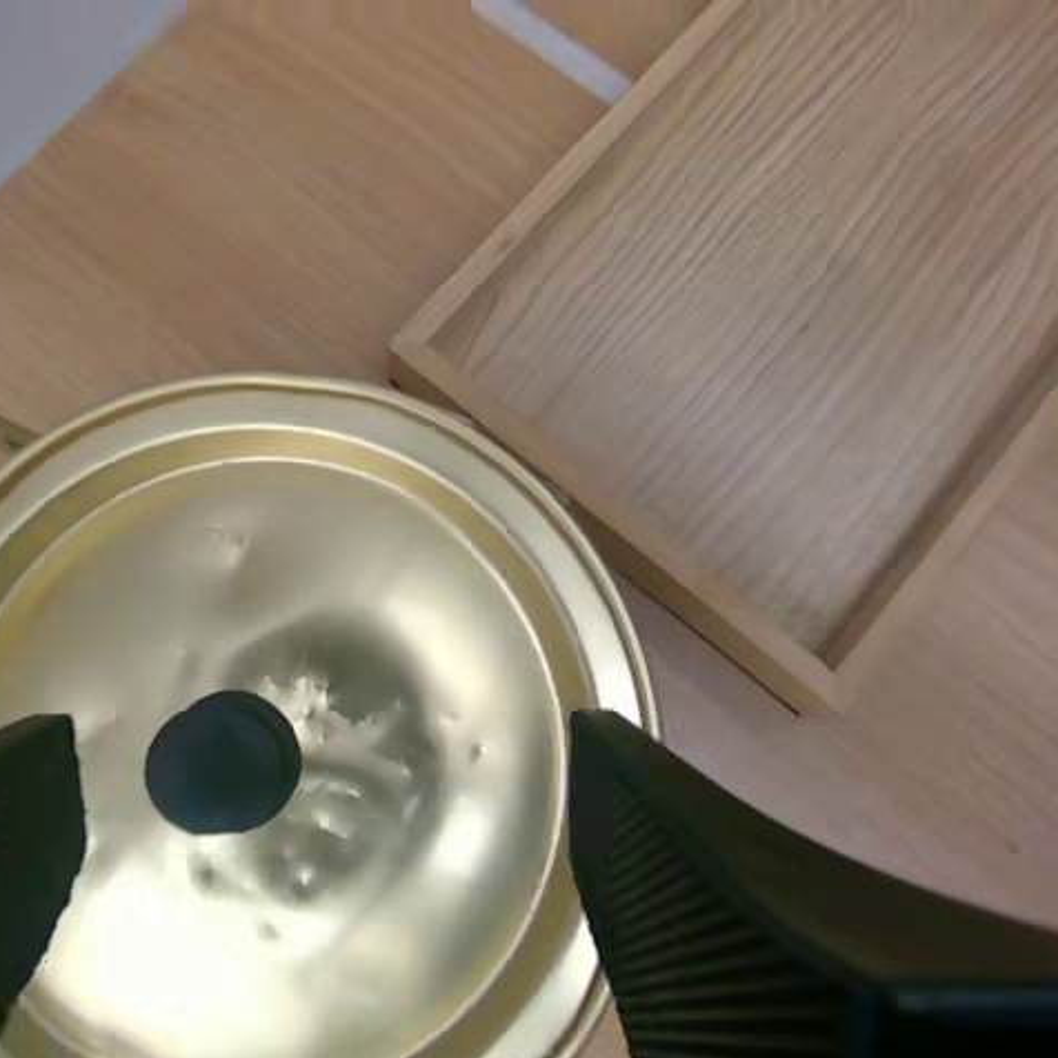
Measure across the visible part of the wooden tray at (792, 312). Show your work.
Physical size ≈ 15.7 cm
Opposite edges: (628, 95), (1047, 432)
Size in the image = √((1047 − 628)² + (432 − 95)²) = 538 px
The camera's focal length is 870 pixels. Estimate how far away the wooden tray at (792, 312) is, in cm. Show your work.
Depth = focal length × physical size ÷ size in the image = 870 × 15.7 ÷ 538 = 25.4 cm
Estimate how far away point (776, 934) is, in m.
0.06
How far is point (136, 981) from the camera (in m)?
0.17
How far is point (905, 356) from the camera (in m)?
0.26
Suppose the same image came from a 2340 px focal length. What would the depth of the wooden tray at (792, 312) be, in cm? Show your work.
Depth = focal length × physical size ÷ size in the image = 2340 × 15.7 ÷ 538 = 68.3 cm
